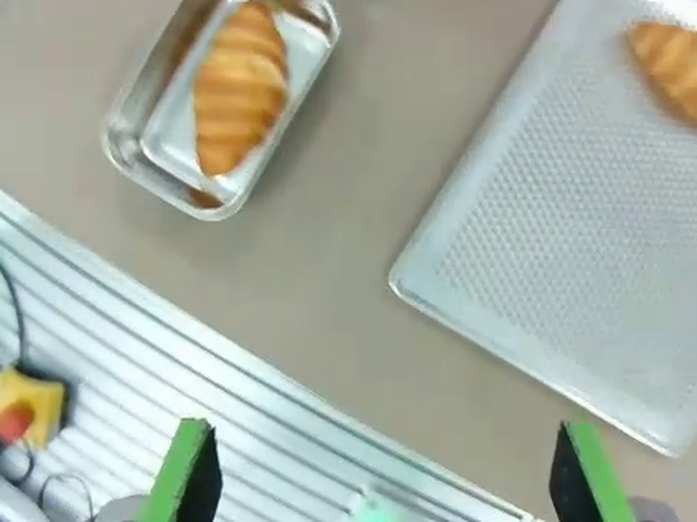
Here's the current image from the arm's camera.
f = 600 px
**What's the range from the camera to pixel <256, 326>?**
About 49.2 cm.

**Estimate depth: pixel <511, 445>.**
About 48.4 cm.

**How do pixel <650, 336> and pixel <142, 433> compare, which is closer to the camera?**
Pixel <650, 336>.

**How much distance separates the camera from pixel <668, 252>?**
About 45.6 cm.

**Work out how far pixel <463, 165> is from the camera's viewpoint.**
About 46.4 cm.

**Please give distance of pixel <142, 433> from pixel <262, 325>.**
About 28.6 cm.

